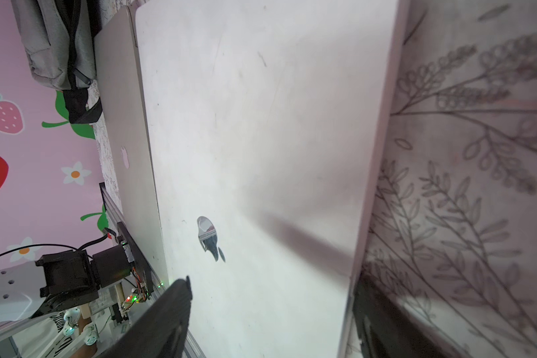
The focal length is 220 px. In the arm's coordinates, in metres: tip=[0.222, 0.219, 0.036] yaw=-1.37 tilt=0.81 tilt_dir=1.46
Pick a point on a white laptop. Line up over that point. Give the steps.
White laptop: pixel (258, 126)
Spot straight below the gripper: (304, 268)
Offset right in the picture ≈ -0.024 m
Offset up in the picture ≈ 0.064 m
Picture right, in the arm's axes = (cos(yaw), sin(yaw)) = (cos(-1.37), sin(-1.37)) = (0.199, -0.980)
Picture up, in the arm's axes = (-sin(yaw), cos(yaw)) = (0.980, 0.199)
Move = offset right × picture right + offset up × picture up = -0.024 × (0.199, -0.980) + 0.064 × (0.980, 0.199) = (0.058, 0.036) m
Goal = tip + move = (0.222, 0.219) + (0.058, 0.036) = (0.280, 0.255) m
Length of the move = √(0.058² + 0.036²) = 0.068 m
Lined up to begin with (within 0.02 m)? 0.068 ≥ 0.02, so no
